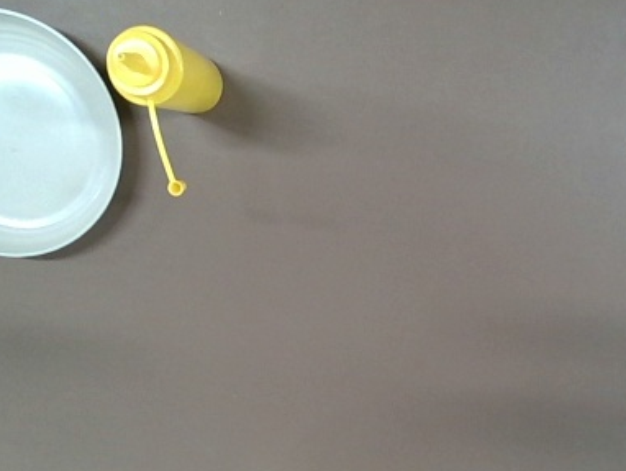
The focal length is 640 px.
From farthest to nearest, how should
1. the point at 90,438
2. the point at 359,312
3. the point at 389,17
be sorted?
the point at 90,438, the point at 359,312, the point at 389,17

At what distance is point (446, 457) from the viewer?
59.3 cm

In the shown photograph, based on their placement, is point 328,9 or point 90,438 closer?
point 328,9

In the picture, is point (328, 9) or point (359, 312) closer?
point (328, 9)

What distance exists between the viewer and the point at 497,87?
0.540 meters

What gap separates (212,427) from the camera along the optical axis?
23.84 inches

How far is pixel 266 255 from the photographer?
0.574 meters

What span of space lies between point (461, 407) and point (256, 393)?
196 millimetres

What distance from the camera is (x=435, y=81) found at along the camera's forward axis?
54.3 centimetres

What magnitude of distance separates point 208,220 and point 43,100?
167 mm

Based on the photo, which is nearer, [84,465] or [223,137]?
[223,137]

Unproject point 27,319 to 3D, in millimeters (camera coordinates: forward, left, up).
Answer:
(602, 263, -78)

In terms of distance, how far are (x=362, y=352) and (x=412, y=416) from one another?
8.0 cm

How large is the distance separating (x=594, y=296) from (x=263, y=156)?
0.324 m

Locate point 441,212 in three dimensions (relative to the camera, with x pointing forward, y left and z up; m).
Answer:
(0.558, -0.114, 0.020)

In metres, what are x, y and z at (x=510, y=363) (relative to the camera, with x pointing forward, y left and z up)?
(0.575, -0.186, -0.120)

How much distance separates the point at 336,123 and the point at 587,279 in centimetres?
26.5

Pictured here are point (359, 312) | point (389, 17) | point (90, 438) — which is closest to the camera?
point (389, 17)

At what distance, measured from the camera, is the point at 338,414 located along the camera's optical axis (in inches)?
23.39

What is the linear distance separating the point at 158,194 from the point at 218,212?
55 millimetres

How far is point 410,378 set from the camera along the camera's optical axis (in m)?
0.584

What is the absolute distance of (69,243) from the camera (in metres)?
0.587

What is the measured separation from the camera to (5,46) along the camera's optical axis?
55.5 centimetres
